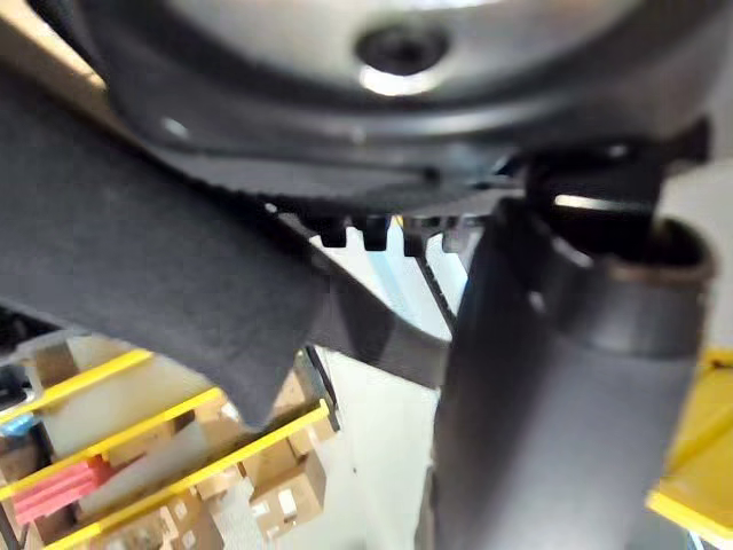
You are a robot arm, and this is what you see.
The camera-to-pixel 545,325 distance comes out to 4.6 centimeters.
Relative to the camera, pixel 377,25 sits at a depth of 3.8 centimeters.
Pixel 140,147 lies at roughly 9.2 centimeters from the camera.
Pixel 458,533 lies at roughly 6.8 centimeters from the camera.
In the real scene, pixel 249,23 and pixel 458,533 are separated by 8.9 centimeters, point to point.
